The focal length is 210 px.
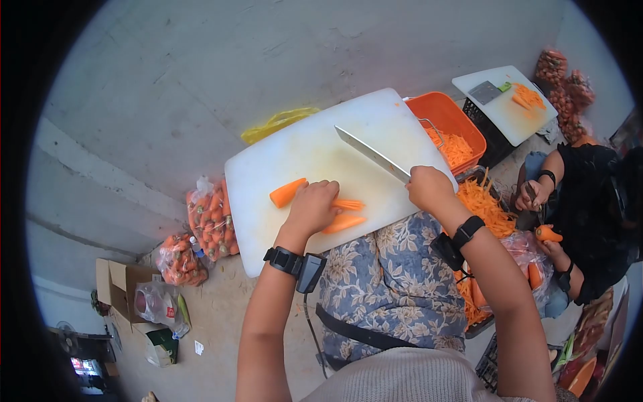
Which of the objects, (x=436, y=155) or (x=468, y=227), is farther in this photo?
(x=436, y=155)

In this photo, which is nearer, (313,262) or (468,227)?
(468,227)

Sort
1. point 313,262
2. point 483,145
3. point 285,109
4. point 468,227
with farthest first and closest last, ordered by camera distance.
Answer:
point 285,109, point 483,145, point 313,262, point 468,227

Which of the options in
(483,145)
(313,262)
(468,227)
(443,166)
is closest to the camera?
(468,227)

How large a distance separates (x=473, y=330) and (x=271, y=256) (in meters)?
0.645

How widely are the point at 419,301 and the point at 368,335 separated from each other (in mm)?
130

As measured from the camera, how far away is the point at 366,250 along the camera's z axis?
457 millimetres

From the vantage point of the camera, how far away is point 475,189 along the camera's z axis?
615 millimetres

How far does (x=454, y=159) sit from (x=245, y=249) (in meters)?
0.750

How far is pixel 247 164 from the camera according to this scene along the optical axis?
1.677 feet

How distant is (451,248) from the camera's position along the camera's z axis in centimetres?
29.9

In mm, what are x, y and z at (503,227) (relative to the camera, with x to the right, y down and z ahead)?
(539, 50, 518)

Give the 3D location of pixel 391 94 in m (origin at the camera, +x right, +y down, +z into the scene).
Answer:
(0.146, -0.340, 0.507)

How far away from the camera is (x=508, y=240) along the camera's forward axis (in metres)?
0.481

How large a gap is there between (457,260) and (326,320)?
0.315 m

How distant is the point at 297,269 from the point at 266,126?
0.596m

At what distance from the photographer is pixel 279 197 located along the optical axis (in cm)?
45.4

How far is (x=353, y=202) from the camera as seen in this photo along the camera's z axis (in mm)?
441

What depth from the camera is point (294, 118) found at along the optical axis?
0.692m

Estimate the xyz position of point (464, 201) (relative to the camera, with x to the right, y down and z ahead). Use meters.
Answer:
(0.434, -0.038, 0.623)

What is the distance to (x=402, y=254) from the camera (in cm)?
43.7

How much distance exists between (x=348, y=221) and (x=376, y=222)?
0.061 metres

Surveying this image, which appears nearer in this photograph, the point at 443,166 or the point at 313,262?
the point at 313,262
